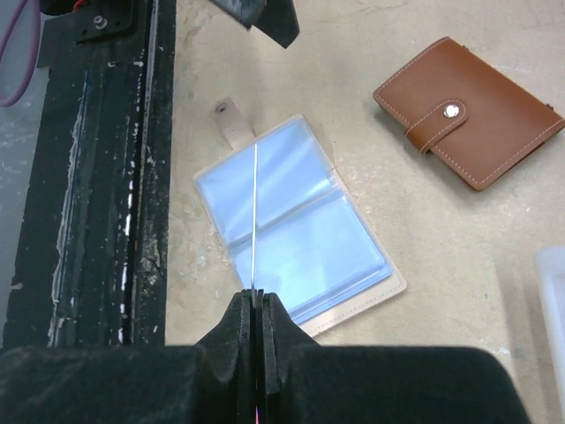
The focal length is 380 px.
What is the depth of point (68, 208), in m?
0.34
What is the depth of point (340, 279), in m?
0.26
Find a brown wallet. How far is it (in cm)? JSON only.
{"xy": [472, 118], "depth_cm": 25.6}
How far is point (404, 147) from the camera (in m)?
0.28
